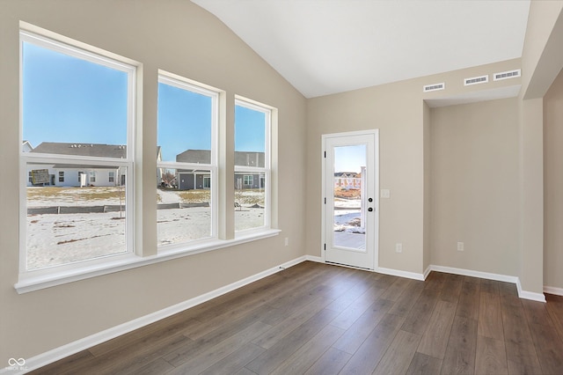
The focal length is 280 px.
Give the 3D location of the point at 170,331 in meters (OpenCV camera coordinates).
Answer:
(-1.00, 1.29, 2.53)

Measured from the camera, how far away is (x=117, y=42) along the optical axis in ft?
8.02

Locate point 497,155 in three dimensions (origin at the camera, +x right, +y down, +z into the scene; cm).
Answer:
(301, -45, 393)

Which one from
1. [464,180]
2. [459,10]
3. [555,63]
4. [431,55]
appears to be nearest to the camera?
[555,63]

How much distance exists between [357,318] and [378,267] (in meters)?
1.63

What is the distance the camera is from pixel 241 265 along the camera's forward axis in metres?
3.68

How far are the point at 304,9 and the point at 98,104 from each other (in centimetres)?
226

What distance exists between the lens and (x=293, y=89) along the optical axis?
4.66m

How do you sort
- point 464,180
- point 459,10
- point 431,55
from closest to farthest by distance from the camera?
1. point 459,10
2. point 431,55
3. point 464,180

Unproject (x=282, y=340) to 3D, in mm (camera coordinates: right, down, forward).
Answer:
(11, 1299, 2402)

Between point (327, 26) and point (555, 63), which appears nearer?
point (555, 63)

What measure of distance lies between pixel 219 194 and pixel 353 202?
2.17m

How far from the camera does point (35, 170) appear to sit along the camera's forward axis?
2.14 metres

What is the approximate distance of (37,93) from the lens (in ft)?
7.06

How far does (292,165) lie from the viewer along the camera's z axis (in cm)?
466

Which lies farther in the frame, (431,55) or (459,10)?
(431,55)

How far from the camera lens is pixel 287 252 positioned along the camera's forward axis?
179 inches

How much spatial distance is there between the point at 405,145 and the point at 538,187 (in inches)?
60.7

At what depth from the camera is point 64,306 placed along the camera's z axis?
7.03 ft

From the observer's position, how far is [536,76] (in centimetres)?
262

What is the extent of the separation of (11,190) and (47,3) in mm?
1379

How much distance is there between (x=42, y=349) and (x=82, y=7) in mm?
2595

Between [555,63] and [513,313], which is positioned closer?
[555,63]
